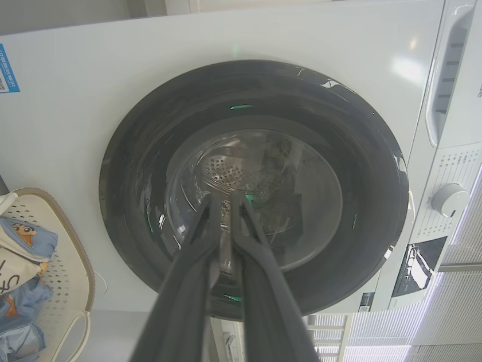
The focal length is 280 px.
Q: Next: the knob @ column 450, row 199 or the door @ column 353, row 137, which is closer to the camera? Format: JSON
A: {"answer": "door"}
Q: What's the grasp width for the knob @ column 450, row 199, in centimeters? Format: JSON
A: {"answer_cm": 5.4}
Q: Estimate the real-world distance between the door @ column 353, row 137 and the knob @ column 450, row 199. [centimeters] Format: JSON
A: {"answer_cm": 23.2}
